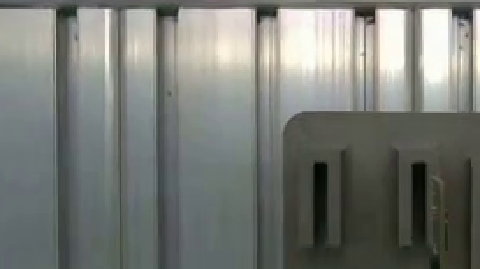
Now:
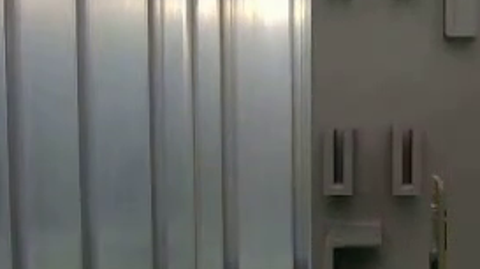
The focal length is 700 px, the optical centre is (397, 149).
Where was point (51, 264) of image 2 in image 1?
out of view
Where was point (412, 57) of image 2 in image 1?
out of view
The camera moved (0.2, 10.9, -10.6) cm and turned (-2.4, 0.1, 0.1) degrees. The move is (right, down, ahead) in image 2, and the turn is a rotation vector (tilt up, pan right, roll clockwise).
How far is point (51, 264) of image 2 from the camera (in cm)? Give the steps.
Match in image 1: out of view, so can't triangulate
Depth by eye ≈ 39.1 cm
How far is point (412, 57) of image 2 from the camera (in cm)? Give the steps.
Match in image 1: out of view, so can't triangulate
Depth by eye ≈ 38.5 cm
